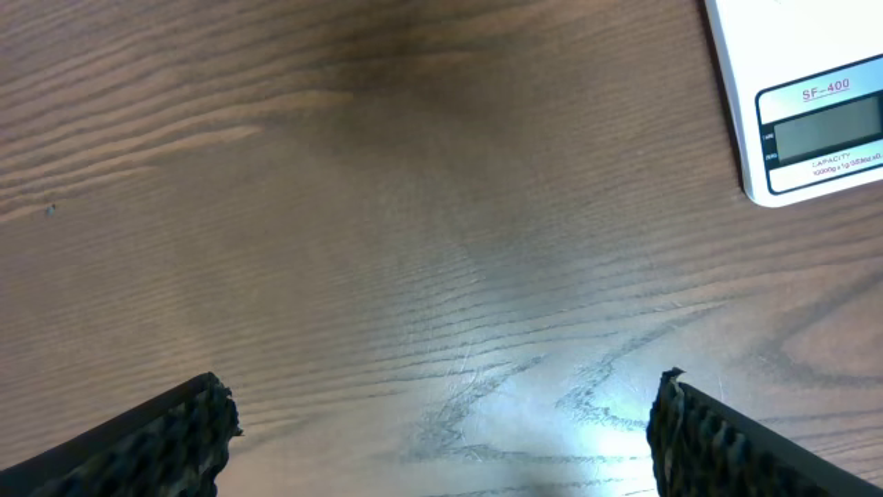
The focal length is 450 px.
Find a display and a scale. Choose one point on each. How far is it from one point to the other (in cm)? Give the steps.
Display: at (847, 123), depth ~ 22.5 cm
Scale: at (798, 46), depth ~ 21.9 cm
Offset across the image ~ 4.7 cm
Depth offset = 22.5 - 21.9 = 0.6 cm
Straight-line distance = sqrt(offset across the image**2 + depth offset**2) = sqrt(4.7**2 + 0.6**2) = 4.7 cm
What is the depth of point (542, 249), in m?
0.26
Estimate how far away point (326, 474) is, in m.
0.29
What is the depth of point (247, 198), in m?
0.28
